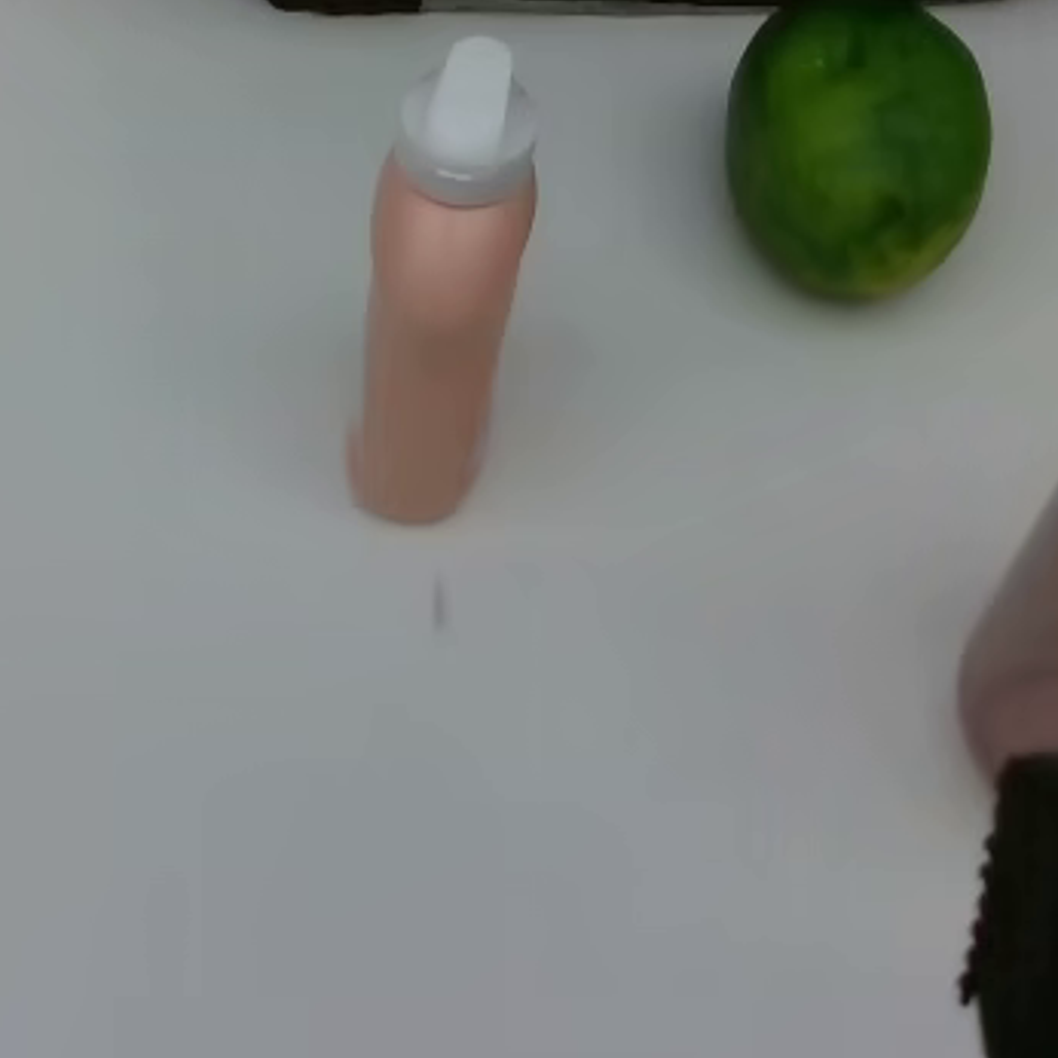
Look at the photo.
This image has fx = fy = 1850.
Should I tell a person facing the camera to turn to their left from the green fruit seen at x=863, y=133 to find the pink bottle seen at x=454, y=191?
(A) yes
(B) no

B

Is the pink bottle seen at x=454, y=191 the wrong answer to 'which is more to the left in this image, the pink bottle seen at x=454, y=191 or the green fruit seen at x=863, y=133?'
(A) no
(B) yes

A

